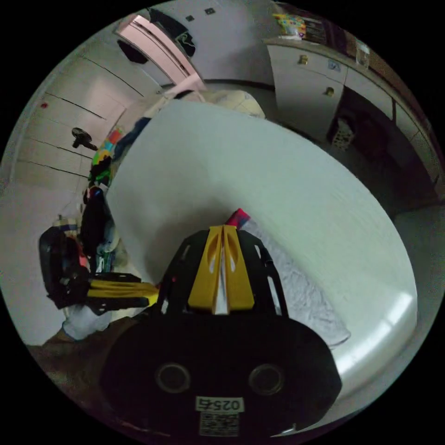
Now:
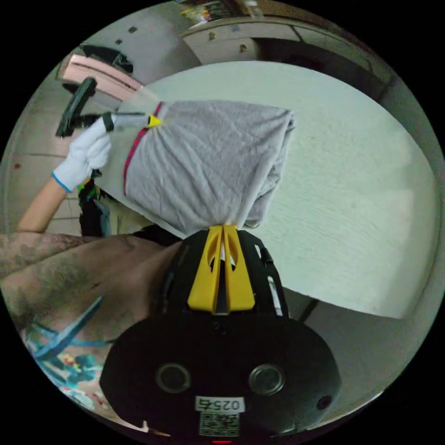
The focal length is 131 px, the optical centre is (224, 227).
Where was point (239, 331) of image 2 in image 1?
on the gripper
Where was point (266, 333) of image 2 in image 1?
on the gripper
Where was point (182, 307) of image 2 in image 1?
on the gripper
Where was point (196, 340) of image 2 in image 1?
on the gripper
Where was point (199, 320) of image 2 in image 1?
on the gripper
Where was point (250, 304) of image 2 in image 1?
on the gripper
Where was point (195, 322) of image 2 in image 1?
on the gripper
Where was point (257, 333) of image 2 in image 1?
on the gripper
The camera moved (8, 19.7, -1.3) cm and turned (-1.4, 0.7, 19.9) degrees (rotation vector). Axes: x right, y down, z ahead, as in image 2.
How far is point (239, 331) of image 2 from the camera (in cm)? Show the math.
In image 1: it moves with the camera, so can't triangulate
Depth ≈ 4.3 cm
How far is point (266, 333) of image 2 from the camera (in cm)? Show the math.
In image 1: it moves with the camera, so can't triangulate
Depth ≈ 4.2 cm
